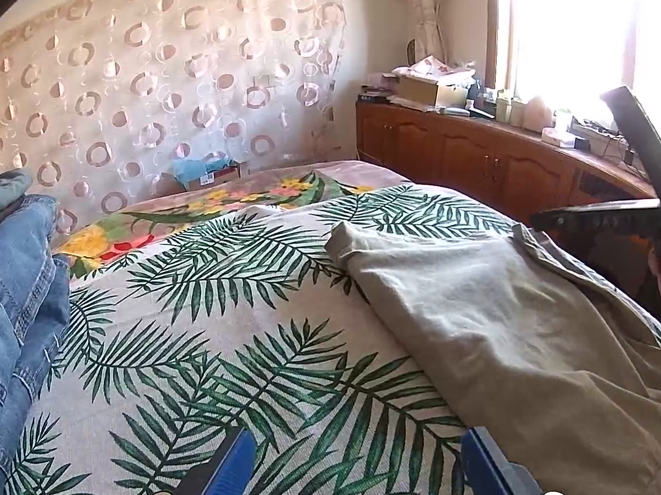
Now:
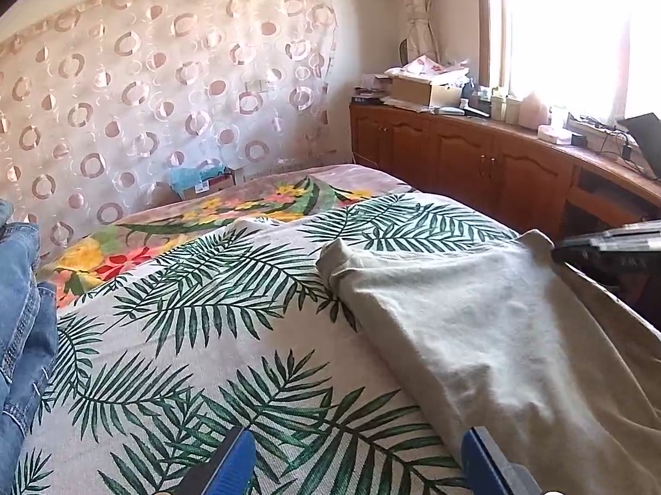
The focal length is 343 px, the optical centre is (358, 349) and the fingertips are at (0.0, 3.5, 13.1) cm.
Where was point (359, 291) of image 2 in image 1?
[364, 271]
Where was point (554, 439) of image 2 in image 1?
[554, 405]
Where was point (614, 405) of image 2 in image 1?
[611, 378]
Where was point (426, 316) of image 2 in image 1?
[428, 292]
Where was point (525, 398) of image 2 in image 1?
[523, 366]
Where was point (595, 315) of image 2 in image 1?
[590, 298]
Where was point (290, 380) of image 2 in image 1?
[306, 345]
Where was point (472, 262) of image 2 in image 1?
[473, 247]
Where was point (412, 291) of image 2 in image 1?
[415, 271]
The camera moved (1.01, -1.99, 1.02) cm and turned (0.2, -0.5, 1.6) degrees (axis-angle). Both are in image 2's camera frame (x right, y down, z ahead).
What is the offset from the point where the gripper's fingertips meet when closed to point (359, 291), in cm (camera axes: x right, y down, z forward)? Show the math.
Match in image 1: (364, 271)
Lens distortion: too large to triangulate
Depth by eye: about 22.6 cm
Right of the camera = (x - centre x) * depth / focal length = (359 - 358) * 22.6 / 343 = 0.1 cm
Down from the camera = (y - centre y) * depth / focal length = (291 - 349) * 22.6 / 343 = -3.8 cm
From the fingertips = (right, down, depth) - fingertips = (0.1, -3.8, 22.6) - (0.0, 3.5, 13.1) = (0.1, -7.3, 9.5) cm
Between the fingers? no
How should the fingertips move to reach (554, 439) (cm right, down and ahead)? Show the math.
Match in image 1: (554, 405)
Lens distortion: too large to triangulate
Depth by eye: about 14.1 cm
Right of the camera: about 9.4 cm
Down from the camera: about 4.3 cm
From the fingertips = (right, down, depth) - fingertips = (9.4, 4.3, 14.1) - (0.0, 3.5, 13.1) = (9.4, 0.8, 1.0) cm
Between the fingers? no
